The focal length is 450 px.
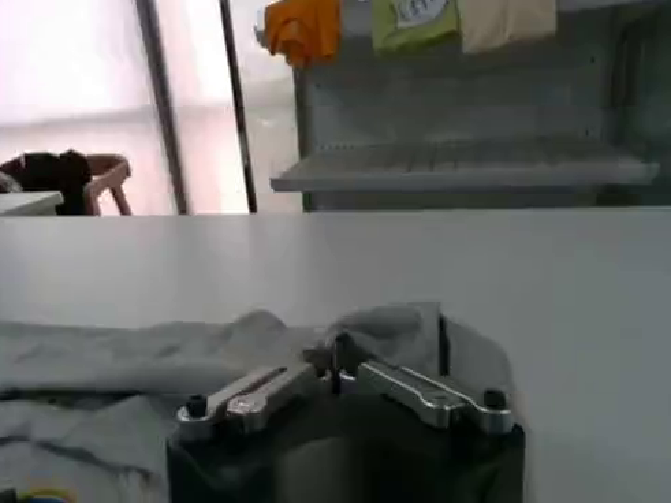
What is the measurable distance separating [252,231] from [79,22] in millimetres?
1845

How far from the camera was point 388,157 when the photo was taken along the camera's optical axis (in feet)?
4.212

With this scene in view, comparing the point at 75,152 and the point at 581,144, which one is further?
the point at 75,152

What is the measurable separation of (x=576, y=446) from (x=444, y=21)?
95.5 centimetres

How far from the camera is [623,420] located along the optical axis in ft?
0.771

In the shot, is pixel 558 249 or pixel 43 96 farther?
pixel 43 96

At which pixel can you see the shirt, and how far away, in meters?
(55,362), 0.310 meters

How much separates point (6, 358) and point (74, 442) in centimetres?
13.6

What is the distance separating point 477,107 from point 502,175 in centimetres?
40.4

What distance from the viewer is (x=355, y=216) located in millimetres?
581

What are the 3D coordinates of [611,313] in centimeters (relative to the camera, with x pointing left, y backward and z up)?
(-19.9, -32.6, -4.5)

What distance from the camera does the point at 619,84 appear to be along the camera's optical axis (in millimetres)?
1242

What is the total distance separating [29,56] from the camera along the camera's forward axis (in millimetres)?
1936

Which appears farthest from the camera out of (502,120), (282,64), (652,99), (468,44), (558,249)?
(282,64)

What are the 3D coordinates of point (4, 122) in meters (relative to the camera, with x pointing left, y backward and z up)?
(1.608, -2.086, 0.627)

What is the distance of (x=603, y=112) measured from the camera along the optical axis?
1300 mm

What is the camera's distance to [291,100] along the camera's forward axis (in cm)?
166.4

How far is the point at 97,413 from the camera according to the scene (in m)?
0.258
